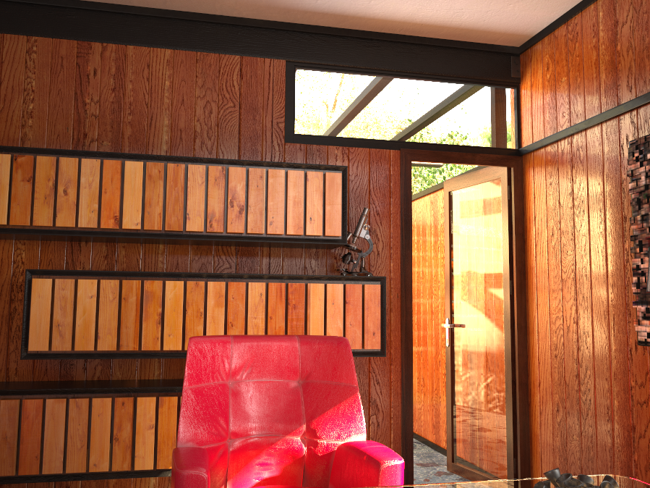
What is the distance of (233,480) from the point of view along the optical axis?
7.03 feet

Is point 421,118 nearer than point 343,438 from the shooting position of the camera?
No

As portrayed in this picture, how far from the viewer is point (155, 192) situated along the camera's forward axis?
9.57 ft

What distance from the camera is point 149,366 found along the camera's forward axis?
3.15 meters

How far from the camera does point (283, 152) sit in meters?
3.40

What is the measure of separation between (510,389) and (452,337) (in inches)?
24.6

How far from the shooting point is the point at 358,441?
1989 mm

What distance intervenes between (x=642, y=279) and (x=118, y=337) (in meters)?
2.25

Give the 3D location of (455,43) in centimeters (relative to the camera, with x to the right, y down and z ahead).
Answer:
(75, -115, 367)

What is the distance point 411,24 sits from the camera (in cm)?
347

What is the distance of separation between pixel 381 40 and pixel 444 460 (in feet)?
9.28

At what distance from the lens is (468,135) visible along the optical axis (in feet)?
12.1

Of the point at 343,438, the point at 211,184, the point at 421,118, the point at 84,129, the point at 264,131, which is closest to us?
the point at 343,438

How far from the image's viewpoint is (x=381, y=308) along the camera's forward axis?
3.15 meters

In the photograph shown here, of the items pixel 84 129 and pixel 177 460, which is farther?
pixel 84 129

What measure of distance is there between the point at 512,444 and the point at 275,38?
2606mm

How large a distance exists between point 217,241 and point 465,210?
181 cm

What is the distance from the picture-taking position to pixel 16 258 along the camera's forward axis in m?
3.05

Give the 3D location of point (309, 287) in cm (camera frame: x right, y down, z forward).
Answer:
(-8, 20, 305)

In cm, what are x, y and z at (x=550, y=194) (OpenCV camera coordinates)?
(121, -27, 345)

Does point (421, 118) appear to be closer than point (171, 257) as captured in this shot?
No

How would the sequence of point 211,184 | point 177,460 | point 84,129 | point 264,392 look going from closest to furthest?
1. point 177,460
2. point 264,392
3. point 211,184
4. point 84,129

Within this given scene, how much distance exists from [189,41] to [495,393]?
8.62 feet
